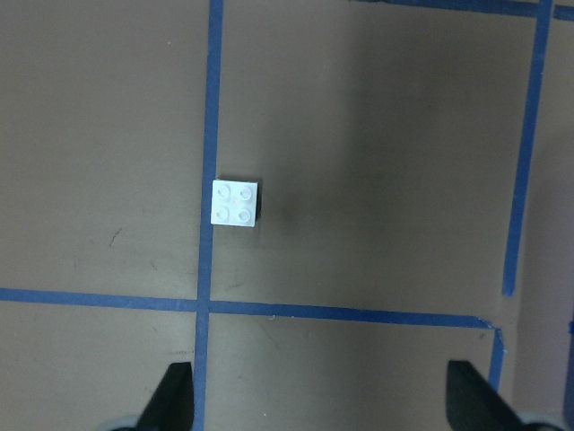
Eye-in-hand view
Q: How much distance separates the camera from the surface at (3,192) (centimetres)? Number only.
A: 31.6
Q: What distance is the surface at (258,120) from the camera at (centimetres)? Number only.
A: 31.3
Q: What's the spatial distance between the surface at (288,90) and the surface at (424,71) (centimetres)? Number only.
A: 10.3
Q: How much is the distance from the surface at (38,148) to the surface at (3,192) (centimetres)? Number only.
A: 4.4
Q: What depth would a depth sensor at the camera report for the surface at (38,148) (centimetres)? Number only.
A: 31.3
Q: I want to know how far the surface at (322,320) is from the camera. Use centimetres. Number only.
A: 33.4
